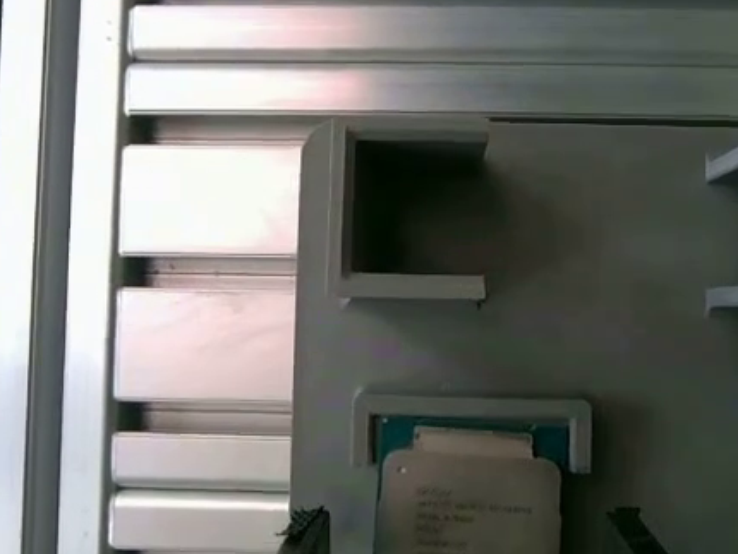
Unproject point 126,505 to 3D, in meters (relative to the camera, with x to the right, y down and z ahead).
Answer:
(-0.066, 0.062, 0.192)

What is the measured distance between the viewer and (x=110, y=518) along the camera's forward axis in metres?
0.193

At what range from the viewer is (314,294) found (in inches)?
7.14

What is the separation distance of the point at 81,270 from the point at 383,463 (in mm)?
100

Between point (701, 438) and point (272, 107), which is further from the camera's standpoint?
point (272, 107)

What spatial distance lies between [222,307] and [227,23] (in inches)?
3.15

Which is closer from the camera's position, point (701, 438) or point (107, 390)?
point (701, 438)

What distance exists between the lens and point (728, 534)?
0.552ft

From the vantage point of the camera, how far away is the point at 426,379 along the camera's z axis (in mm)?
177

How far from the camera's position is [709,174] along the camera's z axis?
0.170 metres

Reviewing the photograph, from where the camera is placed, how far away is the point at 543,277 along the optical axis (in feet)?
0.576

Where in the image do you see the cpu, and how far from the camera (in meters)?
(465,522), 0.160 meters

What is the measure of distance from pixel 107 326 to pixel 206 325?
28 millimetres

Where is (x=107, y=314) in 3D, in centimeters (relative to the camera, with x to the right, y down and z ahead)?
(-7.2, 1.0, 19.4)

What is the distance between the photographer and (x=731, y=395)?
16.9 cm

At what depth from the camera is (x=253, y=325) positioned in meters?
0.190

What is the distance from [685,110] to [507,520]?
0.118m
